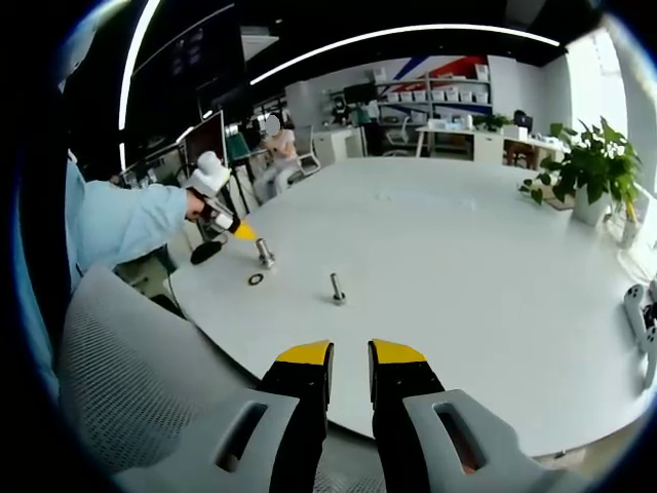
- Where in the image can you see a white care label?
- I don't see the white care label anywhere in the frame.
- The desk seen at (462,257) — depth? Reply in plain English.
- Measured from the camera, the desk seen at (462,257) is 0.374m away.
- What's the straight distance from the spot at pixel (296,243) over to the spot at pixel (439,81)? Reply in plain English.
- Measured point to point, the spot at pixel (296,243) and the spot at pixel (439,81) are 5.488m apart.
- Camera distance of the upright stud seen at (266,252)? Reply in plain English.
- The camera is separated from the upright stud seen at (266,252) by 0.442m.
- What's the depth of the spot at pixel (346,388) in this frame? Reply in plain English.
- Measured from the camera, the spot at pixel (346,388) is 0.221m away.
